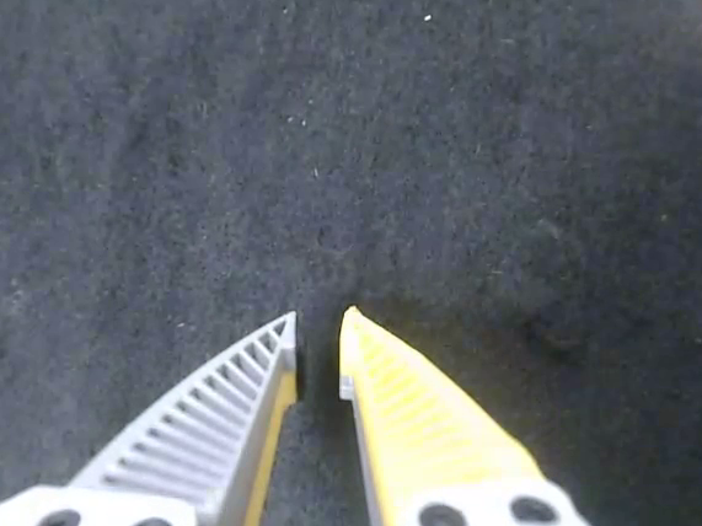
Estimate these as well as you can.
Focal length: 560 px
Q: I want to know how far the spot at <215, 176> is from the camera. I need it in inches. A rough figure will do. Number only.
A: 6
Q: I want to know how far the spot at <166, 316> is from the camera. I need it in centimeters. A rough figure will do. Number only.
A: 14
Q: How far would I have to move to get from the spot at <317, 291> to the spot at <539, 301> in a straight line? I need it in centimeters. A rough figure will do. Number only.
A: 5
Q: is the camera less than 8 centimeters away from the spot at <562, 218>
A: no
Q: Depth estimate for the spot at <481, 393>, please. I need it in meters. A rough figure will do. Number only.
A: 0.13
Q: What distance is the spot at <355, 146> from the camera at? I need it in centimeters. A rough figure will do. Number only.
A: 14
